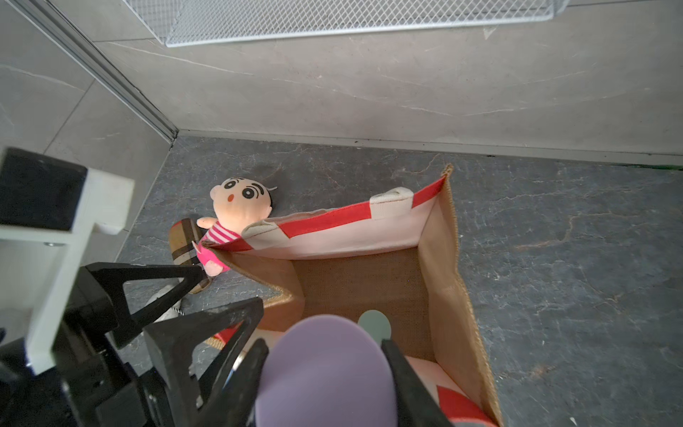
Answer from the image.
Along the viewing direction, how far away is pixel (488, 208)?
43.7 cm

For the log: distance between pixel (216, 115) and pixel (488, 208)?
62.9 cm

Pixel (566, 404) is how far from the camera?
32.5 cm

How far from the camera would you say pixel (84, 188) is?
11.1 cm

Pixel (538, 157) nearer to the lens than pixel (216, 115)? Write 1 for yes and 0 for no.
1

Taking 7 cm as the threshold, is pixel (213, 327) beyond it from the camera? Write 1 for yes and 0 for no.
1

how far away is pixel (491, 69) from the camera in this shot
35.1 cm

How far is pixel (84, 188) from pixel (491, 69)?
46.6 cm

